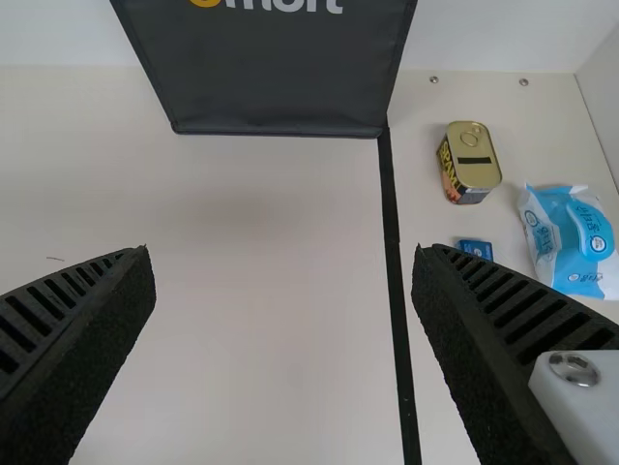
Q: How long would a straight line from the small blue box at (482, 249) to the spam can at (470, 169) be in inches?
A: 3.9 inches.
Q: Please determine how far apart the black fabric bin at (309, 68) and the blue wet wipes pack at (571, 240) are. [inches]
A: 13.7 inches.
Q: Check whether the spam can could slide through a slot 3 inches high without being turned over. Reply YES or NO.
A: YES.
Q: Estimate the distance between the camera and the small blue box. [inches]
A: 17.9 inches.
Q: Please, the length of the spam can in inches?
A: 4.2 inches.
